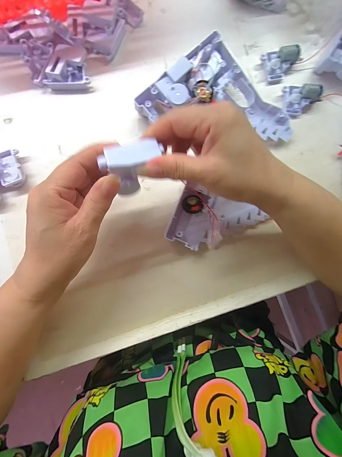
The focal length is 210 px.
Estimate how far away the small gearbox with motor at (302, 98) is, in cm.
27.5
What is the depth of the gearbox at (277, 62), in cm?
27.9
